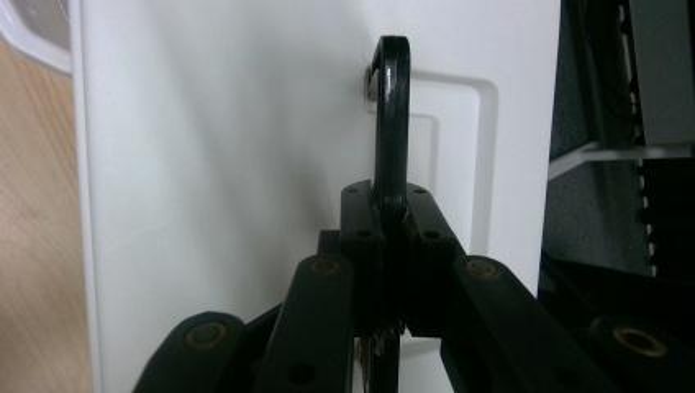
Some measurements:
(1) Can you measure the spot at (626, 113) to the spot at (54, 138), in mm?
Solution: 2214 millimeters.
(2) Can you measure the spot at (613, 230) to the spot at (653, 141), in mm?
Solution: 564 millimeters.
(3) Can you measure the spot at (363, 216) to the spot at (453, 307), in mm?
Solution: 29 millimeters.
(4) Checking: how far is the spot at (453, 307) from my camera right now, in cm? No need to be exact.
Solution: 7 centimeters.
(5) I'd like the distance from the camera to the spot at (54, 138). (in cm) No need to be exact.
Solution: 23 centimeters.
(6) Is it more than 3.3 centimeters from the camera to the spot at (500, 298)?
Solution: Yes.
